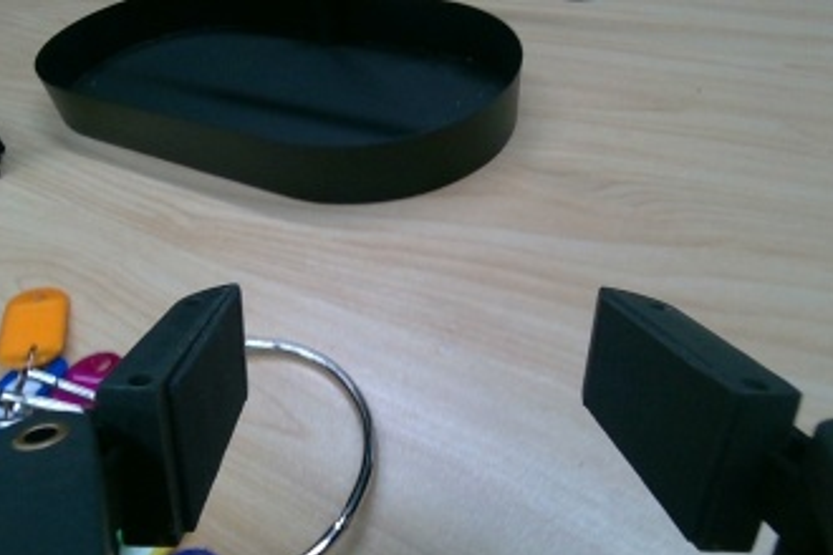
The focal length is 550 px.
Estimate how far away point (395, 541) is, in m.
0.142
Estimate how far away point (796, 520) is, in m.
0.063
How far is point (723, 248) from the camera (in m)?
0.199
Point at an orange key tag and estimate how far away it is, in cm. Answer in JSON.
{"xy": [31, 341], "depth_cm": 19.2}
